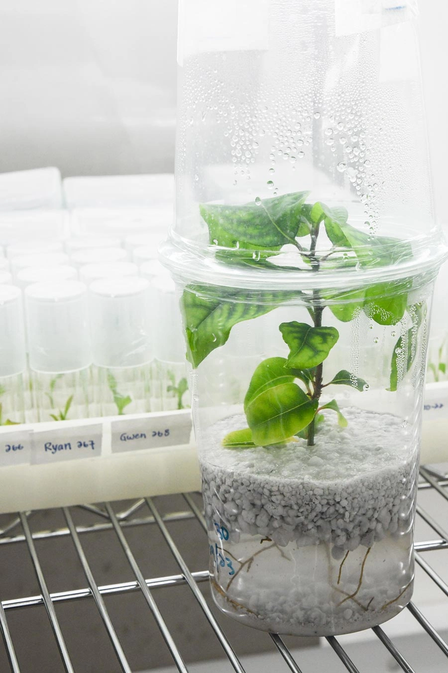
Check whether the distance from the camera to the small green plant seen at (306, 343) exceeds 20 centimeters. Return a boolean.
True
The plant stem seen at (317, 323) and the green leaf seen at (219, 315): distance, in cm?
4 centimeters
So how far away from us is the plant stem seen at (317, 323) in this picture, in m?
0.40 meters
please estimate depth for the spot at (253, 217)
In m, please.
0.40 meters
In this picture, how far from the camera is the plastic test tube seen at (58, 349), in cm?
51 centimeters
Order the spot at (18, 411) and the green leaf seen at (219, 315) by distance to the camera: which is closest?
The green leaf seen at (219, 315)
